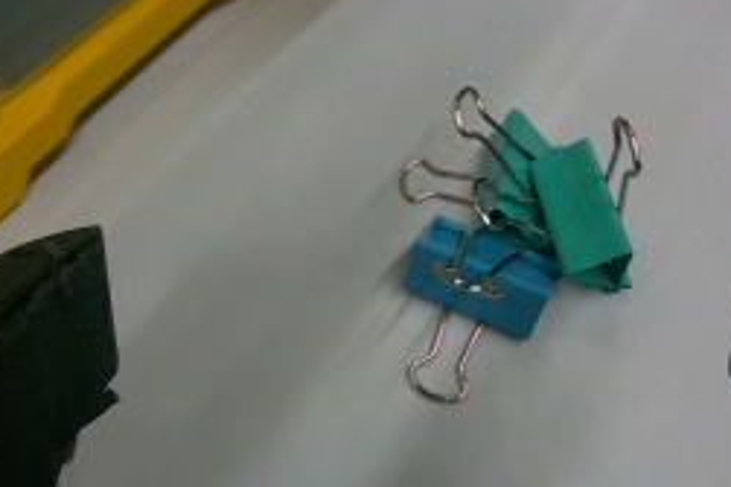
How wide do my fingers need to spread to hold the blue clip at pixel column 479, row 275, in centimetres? 2.5 centimetres
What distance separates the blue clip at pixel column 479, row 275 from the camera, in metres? 0.189 metres
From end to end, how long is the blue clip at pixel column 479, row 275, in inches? 1.6 inches
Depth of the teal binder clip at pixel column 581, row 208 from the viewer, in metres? 0.190 metres
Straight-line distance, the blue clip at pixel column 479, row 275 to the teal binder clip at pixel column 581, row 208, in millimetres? 37 millimetres
